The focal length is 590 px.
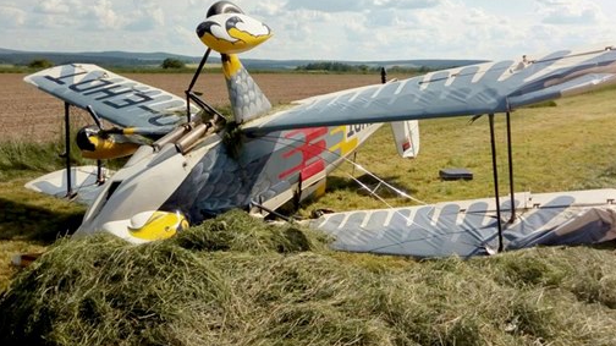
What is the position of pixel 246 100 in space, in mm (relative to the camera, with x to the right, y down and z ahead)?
(-772, -901, 7367)

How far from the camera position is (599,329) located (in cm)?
398

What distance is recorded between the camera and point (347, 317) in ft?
12.2

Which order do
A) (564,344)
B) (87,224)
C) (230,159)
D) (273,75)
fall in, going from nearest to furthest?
1. (564,344)
2. (87,224)
3. (230,159)
4. (273,75)

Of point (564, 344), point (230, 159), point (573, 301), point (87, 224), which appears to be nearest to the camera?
point (564, 344)

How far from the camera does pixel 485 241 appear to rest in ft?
20.7

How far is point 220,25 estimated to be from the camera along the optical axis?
6281 millimetres

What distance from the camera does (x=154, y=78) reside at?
48.3 m

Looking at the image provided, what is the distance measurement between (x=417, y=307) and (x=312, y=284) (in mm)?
760

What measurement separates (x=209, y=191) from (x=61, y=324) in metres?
2.99

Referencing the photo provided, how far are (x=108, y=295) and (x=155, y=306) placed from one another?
360mm

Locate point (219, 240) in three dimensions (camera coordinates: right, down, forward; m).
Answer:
(-0.77, 0.58, 5.10)

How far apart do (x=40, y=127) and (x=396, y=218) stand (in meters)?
15.1

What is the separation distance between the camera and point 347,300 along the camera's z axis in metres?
3.93

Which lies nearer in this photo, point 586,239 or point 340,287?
point 340,287

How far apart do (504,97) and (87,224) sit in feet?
13.9

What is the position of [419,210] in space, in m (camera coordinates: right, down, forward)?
(1.36, 0.46, 7.23)

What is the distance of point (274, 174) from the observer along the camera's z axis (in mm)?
7369

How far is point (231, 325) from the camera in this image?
3679 millimetres

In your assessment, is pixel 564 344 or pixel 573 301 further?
pixel 573 301

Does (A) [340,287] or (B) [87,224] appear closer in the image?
(A) [340,287]

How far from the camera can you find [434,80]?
683 centimetres

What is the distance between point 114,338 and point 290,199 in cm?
457
